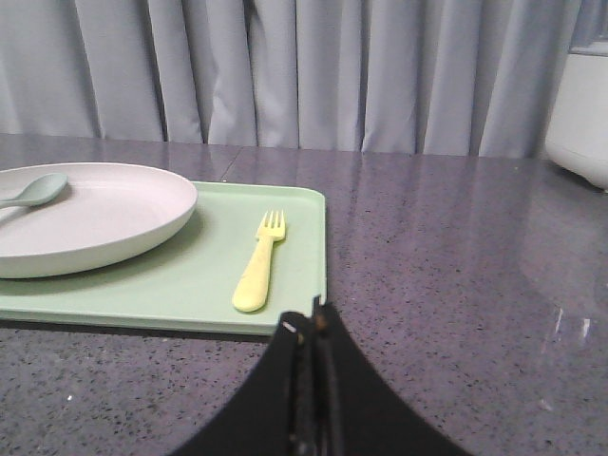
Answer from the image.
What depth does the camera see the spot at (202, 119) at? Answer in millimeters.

775 millimeters

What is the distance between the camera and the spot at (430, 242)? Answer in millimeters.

429 millimeters

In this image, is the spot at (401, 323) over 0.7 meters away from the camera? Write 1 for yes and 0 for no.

0

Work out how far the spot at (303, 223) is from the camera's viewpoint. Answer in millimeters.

451 millimeters

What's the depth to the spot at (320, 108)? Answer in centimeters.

74.4 centimeters

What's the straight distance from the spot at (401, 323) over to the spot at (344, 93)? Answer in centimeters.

50.4 centimeters

